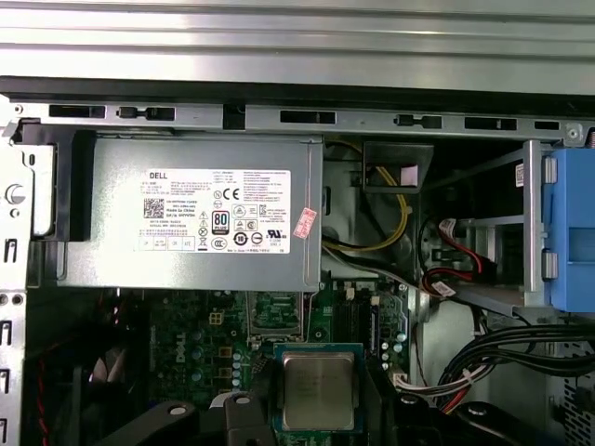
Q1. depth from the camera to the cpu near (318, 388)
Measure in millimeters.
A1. 150 mm

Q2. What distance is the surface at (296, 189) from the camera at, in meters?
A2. 0.189 m

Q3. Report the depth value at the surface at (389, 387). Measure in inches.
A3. 4.8 in

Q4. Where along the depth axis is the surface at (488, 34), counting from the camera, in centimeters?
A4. 18.2 cm

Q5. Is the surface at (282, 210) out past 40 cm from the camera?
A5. No

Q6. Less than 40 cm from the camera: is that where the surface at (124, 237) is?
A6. Yes

